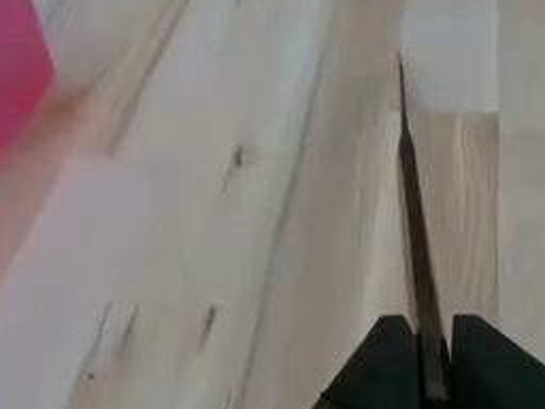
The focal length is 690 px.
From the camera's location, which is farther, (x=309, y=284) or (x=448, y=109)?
(x=448, y=109)

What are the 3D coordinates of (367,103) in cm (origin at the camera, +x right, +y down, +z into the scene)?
(4.1, -4.3, 29.2)

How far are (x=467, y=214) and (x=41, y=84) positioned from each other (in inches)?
8.06

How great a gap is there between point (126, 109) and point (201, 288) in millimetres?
111

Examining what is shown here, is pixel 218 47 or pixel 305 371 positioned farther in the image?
pixel 218 47

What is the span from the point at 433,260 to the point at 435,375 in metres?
0.151

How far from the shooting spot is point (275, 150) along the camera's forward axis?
284 millimetres

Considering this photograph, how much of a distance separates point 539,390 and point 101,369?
0.181 m

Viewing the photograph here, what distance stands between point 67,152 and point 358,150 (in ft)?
0.405

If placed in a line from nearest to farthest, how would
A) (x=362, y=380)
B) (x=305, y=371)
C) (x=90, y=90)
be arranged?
(x=362, y=380) < (x=305, y=371) < (x=90, y=90)

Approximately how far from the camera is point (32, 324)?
9.82 inches

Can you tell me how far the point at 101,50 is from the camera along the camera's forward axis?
14.01 inches

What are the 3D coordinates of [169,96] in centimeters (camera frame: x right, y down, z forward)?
(-4.4, -4.7, 32.1)

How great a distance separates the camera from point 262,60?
325mm

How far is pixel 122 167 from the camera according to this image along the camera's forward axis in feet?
0.966

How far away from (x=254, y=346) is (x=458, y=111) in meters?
0.129

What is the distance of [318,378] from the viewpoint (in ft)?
0.693

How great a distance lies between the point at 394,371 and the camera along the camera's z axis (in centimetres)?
8.1

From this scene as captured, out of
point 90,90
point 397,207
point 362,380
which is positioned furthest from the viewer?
point 90,90

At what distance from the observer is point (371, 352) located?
9.0 centimetres

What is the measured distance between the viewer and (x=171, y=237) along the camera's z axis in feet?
0.864

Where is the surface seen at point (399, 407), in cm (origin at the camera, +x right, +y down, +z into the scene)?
(1.3, 2.2, 7.1)

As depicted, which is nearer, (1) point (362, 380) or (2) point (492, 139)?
(1) point (362, 380)
